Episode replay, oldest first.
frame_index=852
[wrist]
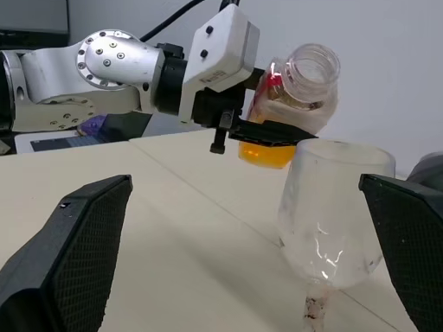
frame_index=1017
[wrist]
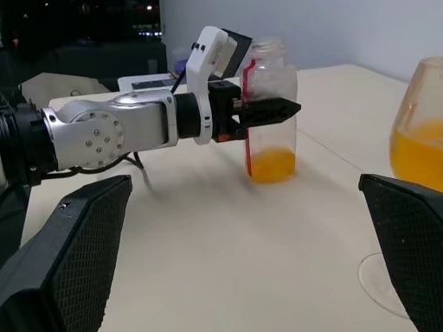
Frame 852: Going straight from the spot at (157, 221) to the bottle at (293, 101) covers 0.268 m.
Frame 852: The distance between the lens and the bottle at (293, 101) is 0.241 m.
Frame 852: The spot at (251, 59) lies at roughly 0.215 m from the camera.
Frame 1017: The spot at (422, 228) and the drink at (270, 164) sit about 0.312 m from each other.
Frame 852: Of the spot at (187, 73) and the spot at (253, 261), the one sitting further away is the spot at (253, 261).
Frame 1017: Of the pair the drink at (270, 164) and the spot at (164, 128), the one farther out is the drink at (270, 164).
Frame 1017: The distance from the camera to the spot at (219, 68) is 0.324 m.
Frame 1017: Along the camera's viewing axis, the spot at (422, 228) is 0.075 m out.
